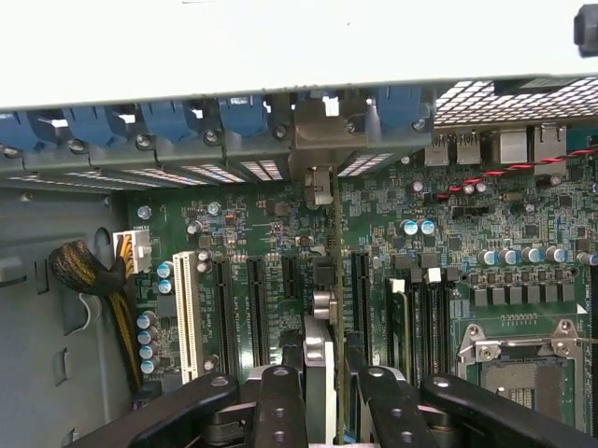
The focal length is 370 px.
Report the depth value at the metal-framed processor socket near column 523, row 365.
0.220 m
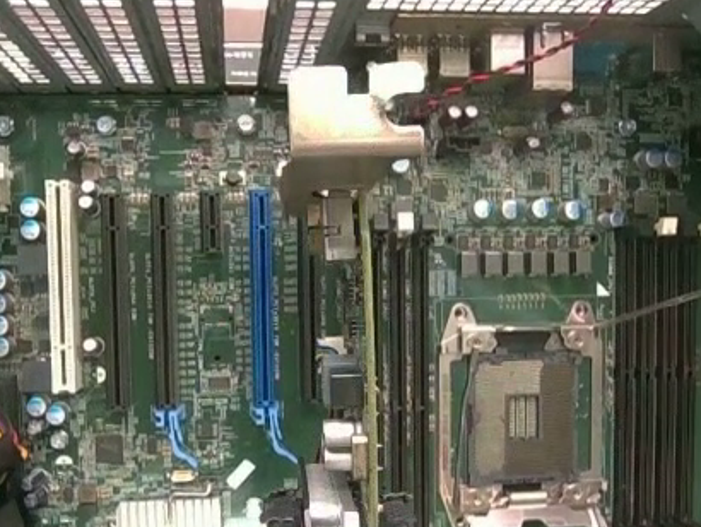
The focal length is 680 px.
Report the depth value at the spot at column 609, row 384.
0.313 m
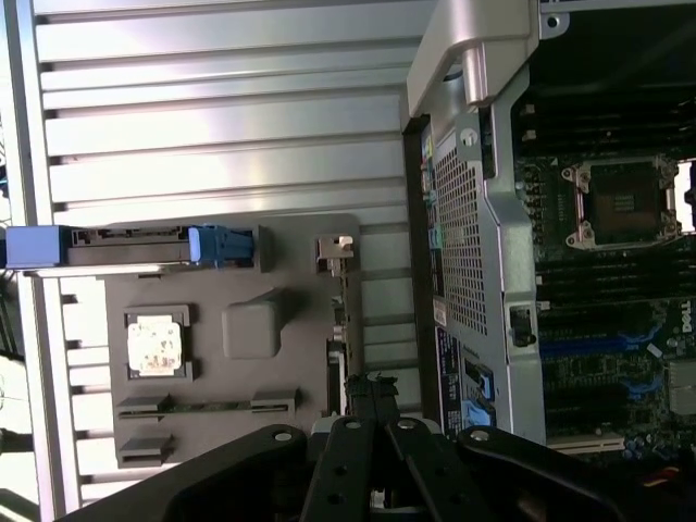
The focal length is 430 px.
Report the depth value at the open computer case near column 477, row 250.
0.235 m
